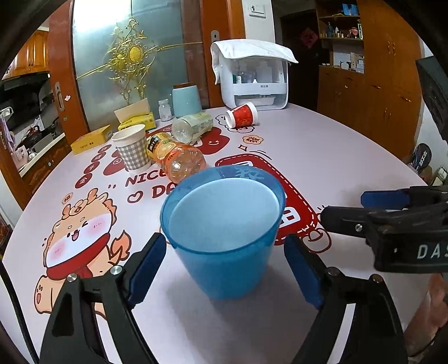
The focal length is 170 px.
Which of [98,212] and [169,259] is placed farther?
[98,212]

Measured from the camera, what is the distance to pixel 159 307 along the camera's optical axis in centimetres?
12.8

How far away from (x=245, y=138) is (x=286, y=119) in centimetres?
24.0

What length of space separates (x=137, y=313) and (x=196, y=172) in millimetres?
210

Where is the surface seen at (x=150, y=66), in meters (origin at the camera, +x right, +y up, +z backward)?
(-0.312, 0.527, -0.549)

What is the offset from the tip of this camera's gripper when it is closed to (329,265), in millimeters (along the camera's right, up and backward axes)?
(115, -46, -15)

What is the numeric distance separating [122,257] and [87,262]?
2.36 inches

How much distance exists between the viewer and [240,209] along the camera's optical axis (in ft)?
0.324

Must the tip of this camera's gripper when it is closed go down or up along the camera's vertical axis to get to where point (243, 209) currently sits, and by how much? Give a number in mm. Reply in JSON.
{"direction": "up", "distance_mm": 24}

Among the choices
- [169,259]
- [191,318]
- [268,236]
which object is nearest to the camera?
[268,236]

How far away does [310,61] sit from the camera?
1.530m

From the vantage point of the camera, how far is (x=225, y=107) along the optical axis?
69.7cm

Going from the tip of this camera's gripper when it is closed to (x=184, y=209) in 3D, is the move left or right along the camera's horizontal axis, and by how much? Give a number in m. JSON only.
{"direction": "left", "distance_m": 0.023}

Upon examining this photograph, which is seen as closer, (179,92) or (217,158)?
(217,158)

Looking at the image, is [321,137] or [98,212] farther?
[321,137]

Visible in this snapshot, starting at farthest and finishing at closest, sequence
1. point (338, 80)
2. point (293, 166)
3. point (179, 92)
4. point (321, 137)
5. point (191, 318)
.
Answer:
point (338, 80) → point (179, 92) → point (321, 137) → point (293, 166) → point (191, 318)

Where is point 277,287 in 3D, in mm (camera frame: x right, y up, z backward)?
(52, -93, -139)

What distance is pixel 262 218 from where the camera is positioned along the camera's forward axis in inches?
3.51

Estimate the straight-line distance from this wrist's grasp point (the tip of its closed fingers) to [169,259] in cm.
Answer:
8.3

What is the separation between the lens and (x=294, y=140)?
38.5 cm

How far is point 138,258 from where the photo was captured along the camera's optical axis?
3.26 inches

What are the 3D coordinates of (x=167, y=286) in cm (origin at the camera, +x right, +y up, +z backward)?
(-5.5, -9.6, -14.7)

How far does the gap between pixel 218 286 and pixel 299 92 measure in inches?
93.99

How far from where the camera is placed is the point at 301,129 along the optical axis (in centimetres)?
45.4

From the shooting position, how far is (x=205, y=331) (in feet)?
0.363

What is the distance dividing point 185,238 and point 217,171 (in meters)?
0.053

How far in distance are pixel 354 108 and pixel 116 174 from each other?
2086 mm
